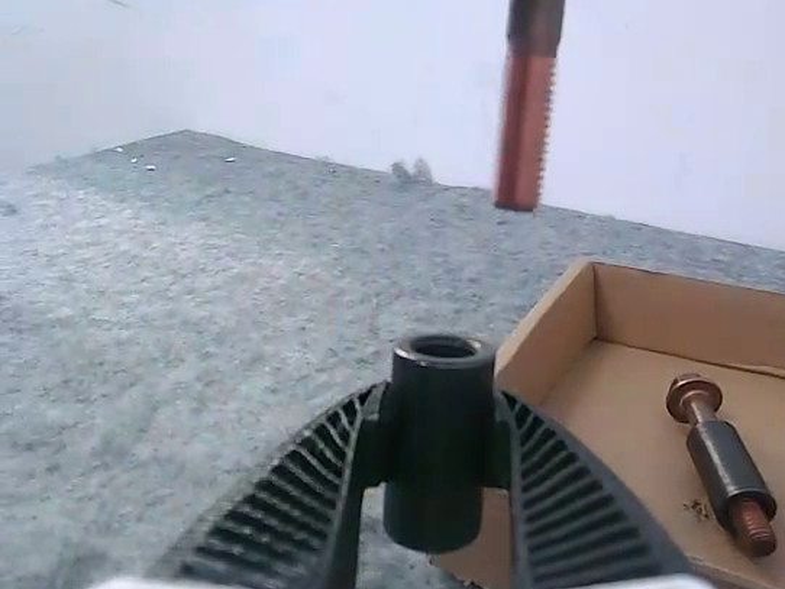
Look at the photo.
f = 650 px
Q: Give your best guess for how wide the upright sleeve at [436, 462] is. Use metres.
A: 0.019 m, roughly.
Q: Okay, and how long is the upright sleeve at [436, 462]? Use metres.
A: 0.039 m, roughly.
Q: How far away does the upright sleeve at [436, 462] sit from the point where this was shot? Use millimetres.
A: Somewhere near 115 mm.
